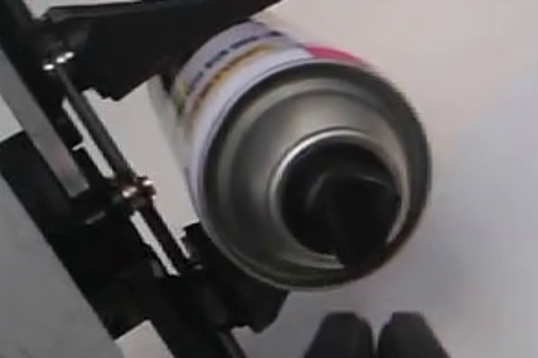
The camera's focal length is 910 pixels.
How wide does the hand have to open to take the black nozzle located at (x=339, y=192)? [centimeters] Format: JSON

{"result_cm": 2.8}

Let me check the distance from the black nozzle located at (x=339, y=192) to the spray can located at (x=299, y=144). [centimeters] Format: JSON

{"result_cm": 1.8}

